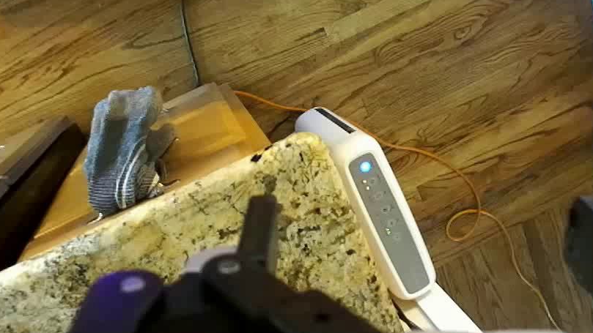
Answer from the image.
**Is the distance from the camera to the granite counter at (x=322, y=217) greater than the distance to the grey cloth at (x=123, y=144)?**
No

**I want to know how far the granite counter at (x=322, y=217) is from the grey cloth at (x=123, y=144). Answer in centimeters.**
Roughly 31 cm

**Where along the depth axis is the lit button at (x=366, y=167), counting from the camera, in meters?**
Roughly 1.14 m

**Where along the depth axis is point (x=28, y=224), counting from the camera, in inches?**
Roughly 35 in

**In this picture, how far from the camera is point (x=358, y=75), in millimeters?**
Roughly 1612 mm

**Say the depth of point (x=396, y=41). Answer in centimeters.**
Roughly 161 cm

